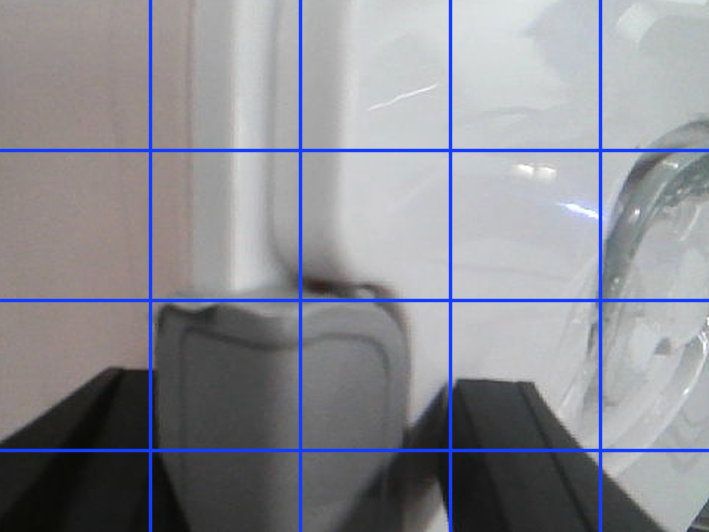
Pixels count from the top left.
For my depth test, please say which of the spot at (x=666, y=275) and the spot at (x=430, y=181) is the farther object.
The spot at (x=666, y=275).
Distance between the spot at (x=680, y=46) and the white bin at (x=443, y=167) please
7.9 centimeters.
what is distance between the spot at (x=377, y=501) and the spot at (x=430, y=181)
4.6 centimeters.
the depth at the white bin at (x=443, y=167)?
11.0 centimeters.
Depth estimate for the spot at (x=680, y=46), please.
15.8 centimeters.
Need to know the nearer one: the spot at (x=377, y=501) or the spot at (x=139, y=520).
The spot at (x=139, y=520).
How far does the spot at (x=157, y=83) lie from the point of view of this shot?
9.4 centimeters.
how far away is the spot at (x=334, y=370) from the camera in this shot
9.1 centimeters.
